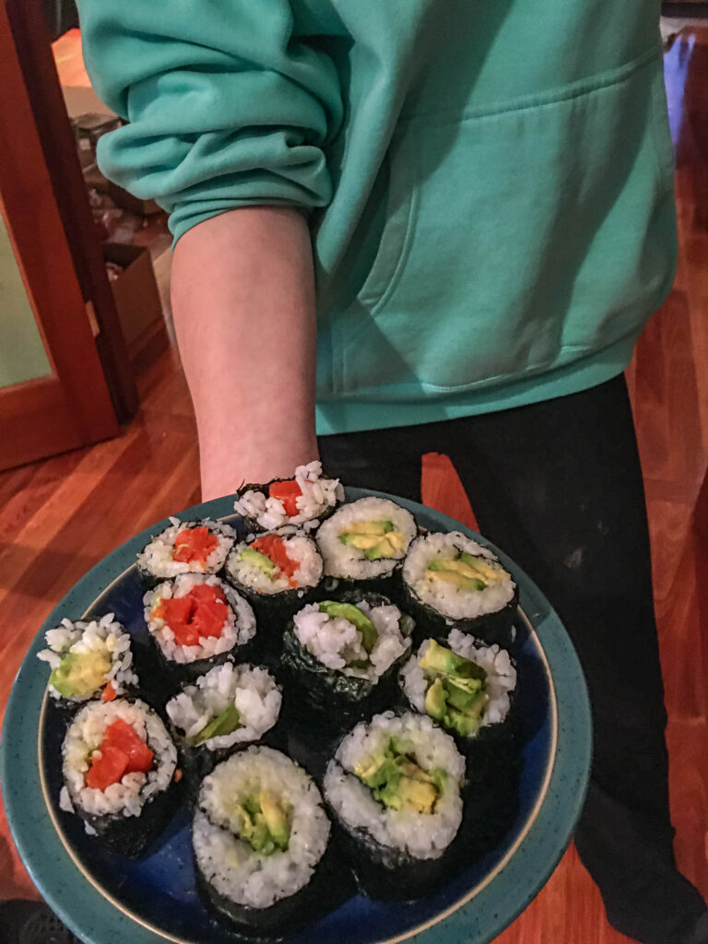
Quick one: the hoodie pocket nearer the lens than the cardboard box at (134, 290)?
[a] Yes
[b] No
[a] Yes
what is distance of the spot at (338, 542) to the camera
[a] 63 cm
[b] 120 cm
[a] 63 cm
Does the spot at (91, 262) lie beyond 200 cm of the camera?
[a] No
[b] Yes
[a] No
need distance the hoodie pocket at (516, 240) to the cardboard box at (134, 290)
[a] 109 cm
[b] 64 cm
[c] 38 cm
[a] 109 cm
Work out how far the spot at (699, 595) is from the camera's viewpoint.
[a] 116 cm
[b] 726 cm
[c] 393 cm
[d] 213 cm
[a] 116 cm
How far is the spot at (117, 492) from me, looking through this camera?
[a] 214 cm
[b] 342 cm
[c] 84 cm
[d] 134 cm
[d] 134 cm
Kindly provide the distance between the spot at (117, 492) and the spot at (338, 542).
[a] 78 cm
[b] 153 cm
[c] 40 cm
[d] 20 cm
[a] 78 cm
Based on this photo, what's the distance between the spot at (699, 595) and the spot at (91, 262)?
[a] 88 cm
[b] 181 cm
[a] 88 cm
